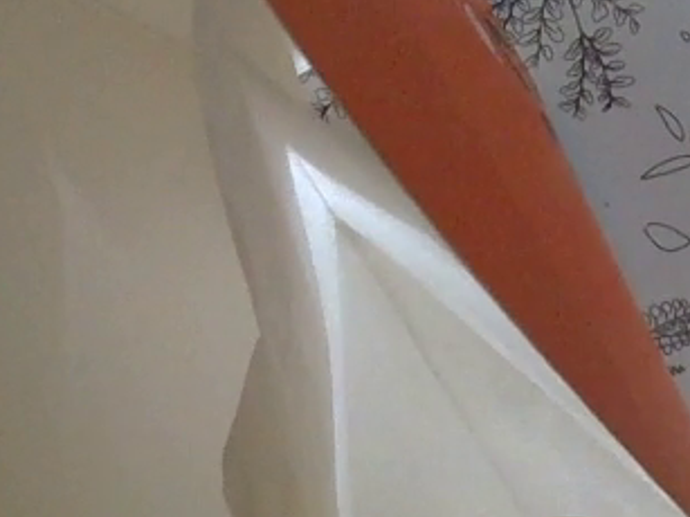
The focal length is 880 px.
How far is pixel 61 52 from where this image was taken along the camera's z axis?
21.0 cm

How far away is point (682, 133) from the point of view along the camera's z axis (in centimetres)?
17.2

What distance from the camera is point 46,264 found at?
204 mm

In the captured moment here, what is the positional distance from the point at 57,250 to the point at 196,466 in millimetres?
59

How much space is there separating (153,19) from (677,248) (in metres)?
0.127

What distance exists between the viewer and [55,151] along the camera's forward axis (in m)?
0.207

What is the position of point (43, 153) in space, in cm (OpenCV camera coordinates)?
(-6.9, -2.4, 20.8)

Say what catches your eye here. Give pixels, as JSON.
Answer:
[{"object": "white folded paper coffee filter", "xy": [403, 432]}, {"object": "orange-and-white card packet", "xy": [403, 73]}]

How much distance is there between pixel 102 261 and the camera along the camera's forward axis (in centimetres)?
20.1

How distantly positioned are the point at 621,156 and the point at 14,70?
141mm

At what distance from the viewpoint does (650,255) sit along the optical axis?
0.558ft

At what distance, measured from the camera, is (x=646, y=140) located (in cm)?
17.4

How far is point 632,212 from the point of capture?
0.172 m

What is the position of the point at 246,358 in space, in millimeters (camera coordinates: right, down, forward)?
(-21, 21, 191)
